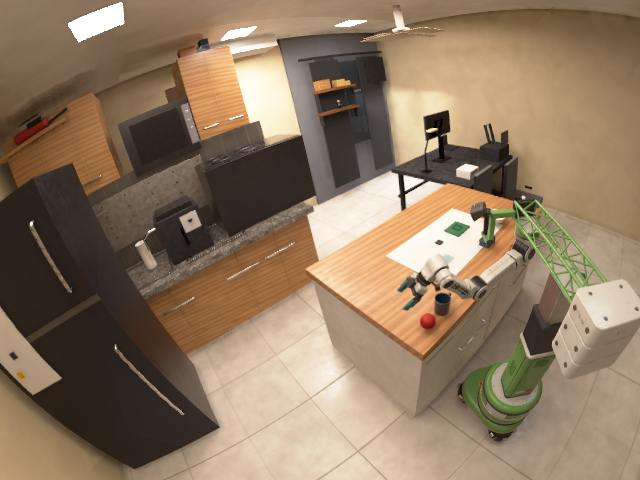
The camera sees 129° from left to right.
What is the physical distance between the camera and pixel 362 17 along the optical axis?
3125mm

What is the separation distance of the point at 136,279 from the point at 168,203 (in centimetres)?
84.7

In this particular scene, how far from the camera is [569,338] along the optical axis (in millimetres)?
624

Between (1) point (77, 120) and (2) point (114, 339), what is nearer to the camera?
(2) point (114, 339)

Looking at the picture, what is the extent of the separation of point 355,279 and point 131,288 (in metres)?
1.670

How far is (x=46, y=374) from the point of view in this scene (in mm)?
969

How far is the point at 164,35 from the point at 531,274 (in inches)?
174.03

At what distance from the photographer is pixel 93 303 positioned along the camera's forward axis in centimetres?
110.9

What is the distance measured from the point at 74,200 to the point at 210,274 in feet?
4.786

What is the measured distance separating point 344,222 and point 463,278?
2.903 meters

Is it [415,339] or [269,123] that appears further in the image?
[269,123]

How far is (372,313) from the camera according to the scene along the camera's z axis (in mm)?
1522

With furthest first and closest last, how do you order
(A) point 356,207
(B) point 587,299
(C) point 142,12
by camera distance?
(A) point 356,207
(C) point 142,12
(B) point 587,299

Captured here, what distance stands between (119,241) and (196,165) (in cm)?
114.8

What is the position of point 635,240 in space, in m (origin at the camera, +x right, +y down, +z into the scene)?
(4.502, 0.007, 2.223)

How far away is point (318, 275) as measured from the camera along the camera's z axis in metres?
1.922

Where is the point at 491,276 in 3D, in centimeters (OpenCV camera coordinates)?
(81.6, 17.4, 117.4)

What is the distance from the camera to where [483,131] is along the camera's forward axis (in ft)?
12.732

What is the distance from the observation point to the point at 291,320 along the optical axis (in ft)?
9.323

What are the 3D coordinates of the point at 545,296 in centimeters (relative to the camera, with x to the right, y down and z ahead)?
(93.0, 23.3, 89.6)

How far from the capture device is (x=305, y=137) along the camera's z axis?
14.874 ft

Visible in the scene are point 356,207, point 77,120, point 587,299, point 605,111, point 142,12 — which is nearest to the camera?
point 587,299
